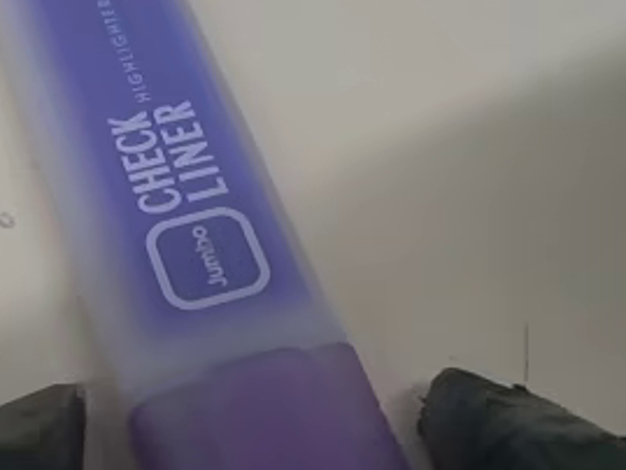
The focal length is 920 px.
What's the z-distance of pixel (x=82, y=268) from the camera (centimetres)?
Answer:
10.6 centimetres
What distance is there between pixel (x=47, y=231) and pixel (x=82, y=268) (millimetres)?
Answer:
22 millimetres
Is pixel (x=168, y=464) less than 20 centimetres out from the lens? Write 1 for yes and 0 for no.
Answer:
1
